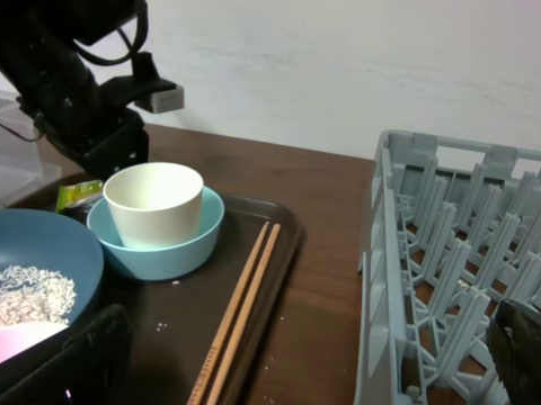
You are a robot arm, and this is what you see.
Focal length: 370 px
<question>how far forward must the claw go to be level with the white cup</question>
<answer>approx. 233 mm</answer>
<question>What's the fingertip-to-target distance if the target is the rice?</question>
<answer>approx. 298 mm</answer>
<question>Relative to my fingertips, how far to the side is the light-blue bowl at (163, 263)?</question>
<answer>121 mm to the left</answer>
<question>How much lateral travel brings the tool tip in line with the black tray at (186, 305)?</question>
<answer>100 mm to the left</answer>
<question>Give me the range from the camera to the light-blue bowl at (163, 263).</question>
<answer>approx. 311 mm</answer>
